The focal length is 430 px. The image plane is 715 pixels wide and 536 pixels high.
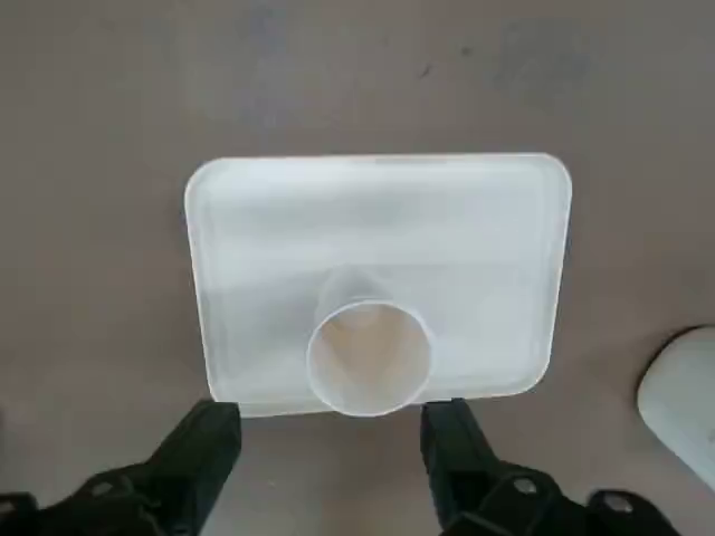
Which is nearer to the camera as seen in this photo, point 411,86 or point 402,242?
point 411,86

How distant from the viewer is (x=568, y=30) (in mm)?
325

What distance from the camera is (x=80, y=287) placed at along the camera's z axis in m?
0.337

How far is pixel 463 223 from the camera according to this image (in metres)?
0.355

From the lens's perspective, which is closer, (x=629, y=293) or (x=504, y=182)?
(x=504, y=182)

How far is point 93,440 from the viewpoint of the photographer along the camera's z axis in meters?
0.376

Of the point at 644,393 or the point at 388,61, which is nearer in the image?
the point at 388,61

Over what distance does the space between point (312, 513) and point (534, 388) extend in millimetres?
251

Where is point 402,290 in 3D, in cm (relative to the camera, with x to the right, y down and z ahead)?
(3.5, 1.5, 36.7)

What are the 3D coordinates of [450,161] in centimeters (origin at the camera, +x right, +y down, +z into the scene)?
(7.1, -8.8, 34.0)

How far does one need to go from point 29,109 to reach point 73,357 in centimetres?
19.2

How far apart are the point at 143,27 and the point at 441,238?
264 mm

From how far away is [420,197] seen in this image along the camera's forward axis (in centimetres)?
34.5

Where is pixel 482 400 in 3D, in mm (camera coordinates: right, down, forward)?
(116, 122, 411)

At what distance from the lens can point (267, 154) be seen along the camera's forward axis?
1.067ft

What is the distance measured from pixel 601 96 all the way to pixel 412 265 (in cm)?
20.2

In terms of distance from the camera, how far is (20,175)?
1.016 ft

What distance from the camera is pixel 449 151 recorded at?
341mm

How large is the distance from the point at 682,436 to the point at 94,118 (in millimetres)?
538

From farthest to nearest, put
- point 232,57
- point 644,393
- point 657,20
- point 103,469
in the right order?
point 644,393 → point 103,469 → point 657,20 → point 232,57

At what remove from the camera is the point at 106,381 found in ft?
1.188

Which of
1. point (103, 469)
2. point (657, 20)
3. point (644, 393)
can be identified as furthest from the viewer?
point (644, 393)

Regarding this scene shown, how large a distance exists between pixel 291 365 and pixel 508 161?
0.248m
